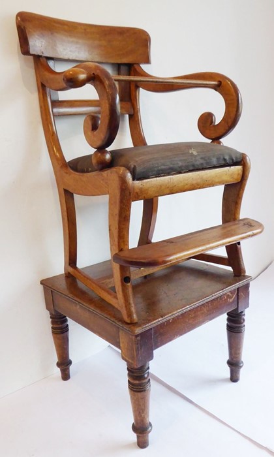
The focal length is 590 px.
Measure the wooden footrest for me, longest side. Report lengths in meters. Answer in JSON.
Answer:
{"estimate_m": 0.32}
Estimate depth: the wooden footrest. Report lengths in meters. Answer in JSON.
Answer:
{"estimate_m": 1.25}
